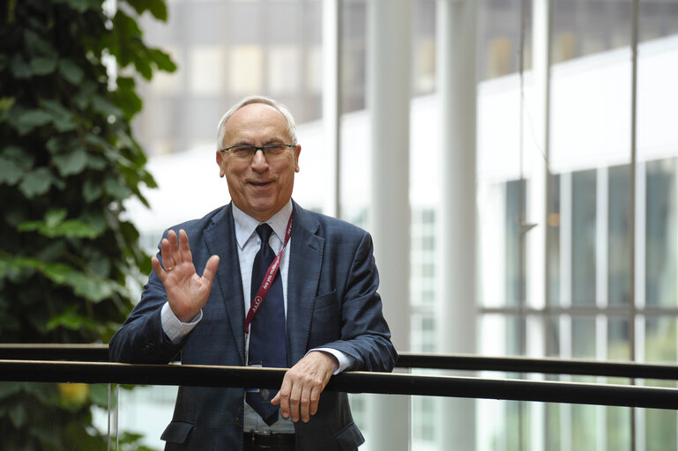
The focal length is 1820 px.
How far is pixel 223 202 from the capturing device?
16.5m

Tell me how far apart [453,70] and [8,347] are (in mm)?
9161

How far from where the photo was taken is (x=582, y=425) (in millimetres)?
6003

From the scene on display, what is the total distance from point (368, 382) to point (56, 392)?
3.51 ft

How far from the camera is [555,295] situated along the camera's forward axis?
56.2 feet

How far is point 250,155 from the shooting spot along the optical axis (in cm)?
532

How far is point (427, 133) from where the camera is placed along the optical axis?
687 inches

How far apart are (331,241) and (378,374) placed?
525mm

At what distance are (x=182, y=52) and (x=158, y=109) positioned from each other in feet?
1.95

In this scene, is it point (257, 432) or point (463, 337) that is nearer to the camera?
point (257, 432)

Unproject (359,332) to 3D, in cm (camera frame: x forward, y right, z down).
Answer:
(521, 6, 31)

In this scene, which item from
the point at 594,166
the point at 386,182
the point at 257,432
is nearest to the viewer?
the point at 257,432

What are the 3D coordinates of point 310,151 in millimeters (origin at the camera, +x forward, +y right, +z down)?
(16533, -257, -678)

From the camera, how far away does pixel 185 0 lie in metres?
16.7

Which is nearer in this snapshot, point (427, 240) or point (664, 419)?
point (664, 419)

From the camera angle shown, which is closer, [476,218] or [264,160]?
[264,160]

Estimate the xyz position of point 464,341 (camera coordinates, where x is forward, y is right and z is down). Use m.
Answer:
(15.97, 1.10, 1.02)

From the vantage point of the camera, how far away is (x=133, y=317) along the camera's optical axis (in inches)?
206

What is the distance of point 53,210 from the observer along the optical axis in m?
9.50

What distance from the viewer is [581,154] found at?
16.6m

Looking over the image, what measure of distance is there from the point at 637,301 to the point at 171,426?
1178cm

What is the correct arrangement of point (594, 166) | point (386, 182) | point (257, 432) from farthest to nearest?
1. point (594, 166)
2. point (386, 182)
3. point (257, 432)

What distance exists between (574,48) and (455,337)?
117 inches
